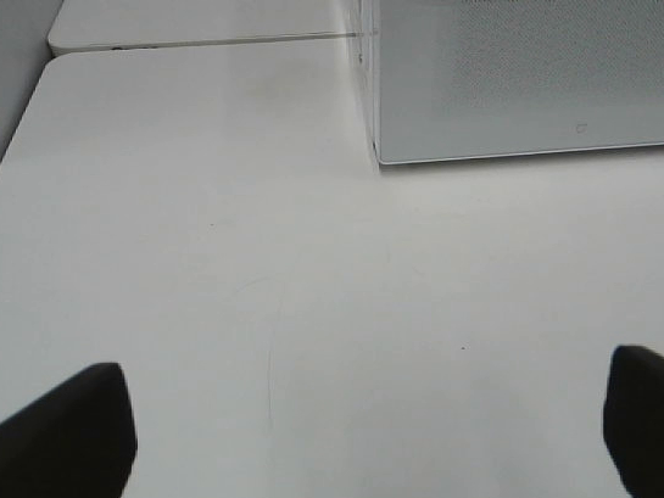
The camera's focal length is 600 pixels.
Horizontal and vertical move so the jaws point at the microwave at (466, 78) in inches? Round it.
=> right: 3 inches and up: 2 inches
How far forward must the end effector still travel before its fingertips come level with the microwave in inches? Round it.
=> around 15 inches
